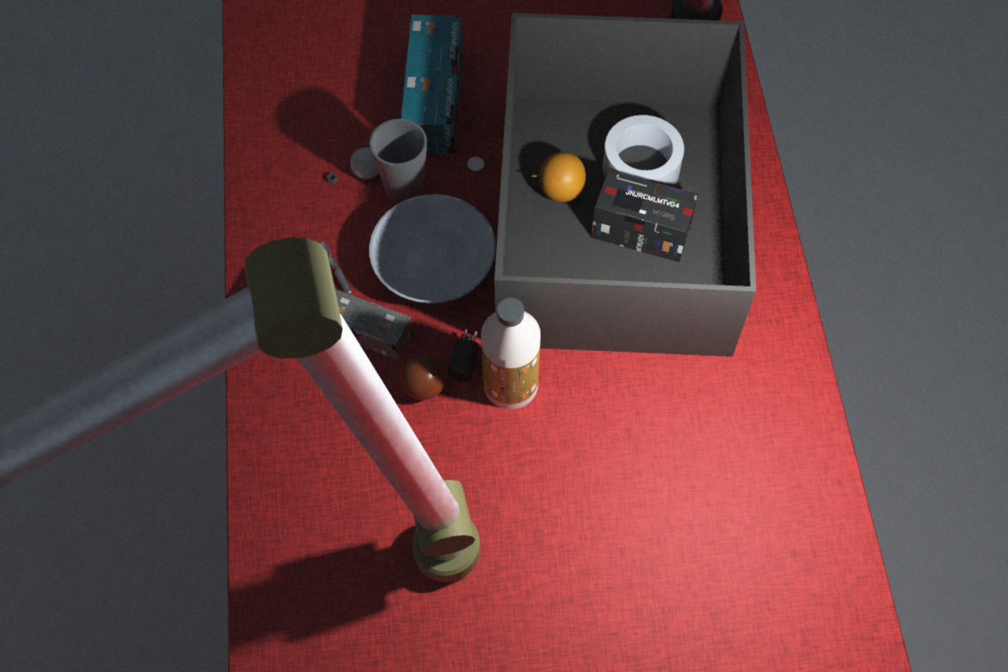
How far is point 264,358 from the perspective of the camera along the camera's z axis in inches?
62.07

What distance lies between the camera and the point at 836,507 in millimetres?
1482

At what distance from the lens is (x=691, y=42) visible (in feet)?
5.37

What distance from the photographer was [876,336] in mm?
2535

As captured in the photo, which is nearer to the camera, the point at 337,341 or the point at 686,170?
the point at 337,341

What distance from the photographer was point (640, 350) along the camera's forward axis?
5.156ft

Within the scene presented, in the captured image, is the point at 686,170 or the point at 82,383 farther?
the point at 686,170

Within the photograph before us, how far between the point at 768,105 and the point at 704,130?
1142mm

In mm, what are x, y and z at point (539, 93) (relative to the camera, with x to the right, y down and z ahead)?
(50, -342, 1748)

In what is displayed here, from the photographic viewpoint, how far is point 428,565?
4.646 feet

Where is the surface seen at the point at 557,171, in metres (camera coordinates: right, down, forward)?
(0.071, -0.215, 1.626)

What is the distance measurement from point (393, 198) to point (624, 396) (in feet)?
1.36

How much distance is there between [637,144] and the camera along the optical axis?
1.72 metres

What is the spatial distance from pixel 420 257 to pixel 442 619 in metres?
0.48

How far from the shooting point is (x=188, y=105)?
9.223 feet

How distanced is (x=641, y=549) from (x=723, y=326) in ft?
0.94

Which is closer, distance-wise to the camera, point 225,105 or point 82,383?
point 82,383

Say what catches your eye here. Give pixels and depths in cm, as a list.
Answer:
- ball [364,164]: 166.6 cm
- cup [399,149]: 165.9 cm
